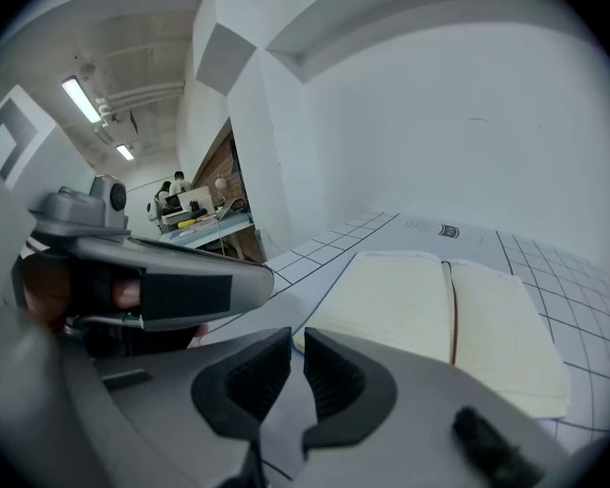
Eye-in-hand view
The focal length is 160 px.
> 20 cm: is the spot at [276, 335] farther than that from the camera? Write 1 for yes and 0 for no.
0
> I'd like the distance from the camera to the spot at [248, 124].
60.4 cm
> Using depth, how far is the spot at [276, 335] from the spot at [382, 228]?
39.7 cm
> From the camera's viewpoint, is the spot at [382, 228] closer in than the spot at [262, 104]? Write 1 for yes and 0 for no.
1
> What is the distance between the camera and the spot at [243, 131]?
66.0 cm
> Give me the depth of the spot at [300, 240].
68.6 cm
